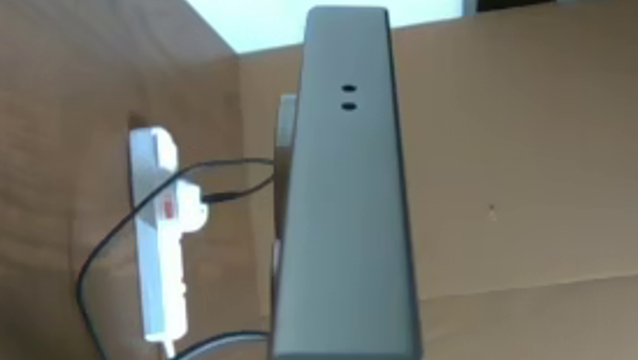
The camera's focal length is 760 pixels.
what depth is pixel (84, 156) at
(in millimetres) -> The camera is 657 mm from pixel (84, 156).
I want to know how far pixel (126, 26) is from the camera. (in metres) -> Depth: 0.783 m.
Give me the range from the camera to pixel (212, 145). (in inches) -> It's roughly 40.6 in from the lens.
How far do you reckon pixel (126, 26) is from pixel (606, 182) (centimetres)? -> Somewhere around 69.3 cm.
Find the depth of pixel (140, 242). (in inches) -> Looks like 28.9 in.
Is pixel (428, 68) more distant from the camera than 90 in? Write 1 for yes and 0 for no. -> 0
